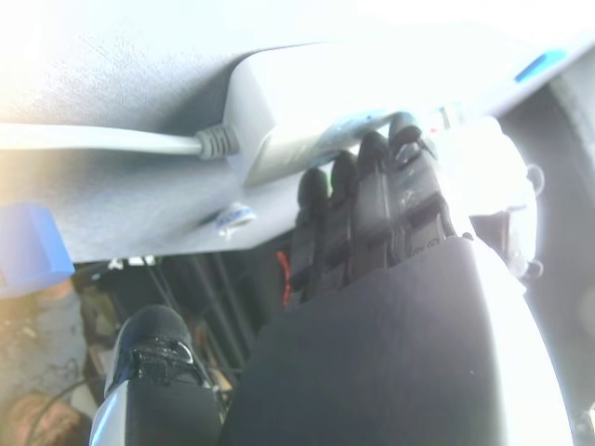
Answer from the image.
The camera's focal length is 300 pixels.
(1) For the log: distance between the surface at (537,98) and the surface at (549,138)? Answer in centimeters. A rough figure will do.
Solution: 8 cm.
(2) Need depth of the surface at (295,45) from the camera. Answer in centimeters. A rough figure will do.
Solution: 12 cm.
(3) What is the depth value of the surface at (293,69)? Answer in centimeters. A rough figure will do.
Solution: 12 cm.
